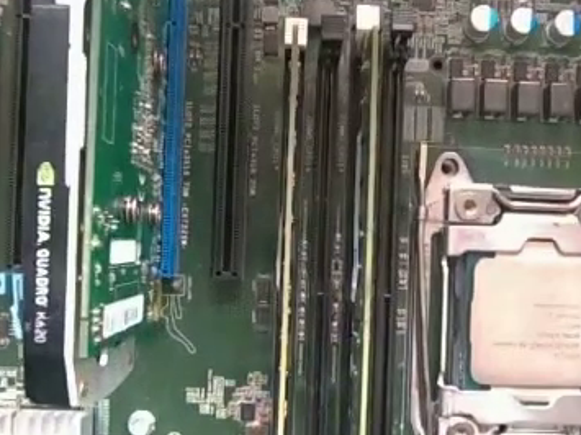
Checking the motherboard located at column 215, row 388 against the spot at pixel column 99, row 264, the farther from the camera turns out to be the motherboard located at column 215, row 388.
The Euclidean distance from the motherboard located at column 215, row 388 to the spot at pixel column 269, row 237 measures 1.9 in.
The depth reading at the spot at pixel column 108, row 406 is 7.9 in.
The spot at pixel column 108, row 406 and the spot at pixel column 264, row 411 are 1.9 in apart.
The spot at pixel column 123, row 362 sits 6.7 in from the camera.
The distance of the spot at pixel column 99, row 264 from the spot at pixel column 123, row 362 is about 1.7 in.
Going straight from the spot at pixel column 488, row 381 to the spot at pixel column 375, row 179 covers 2.8 in.
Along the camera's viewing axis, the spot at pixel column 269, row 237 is 7.9 in out.
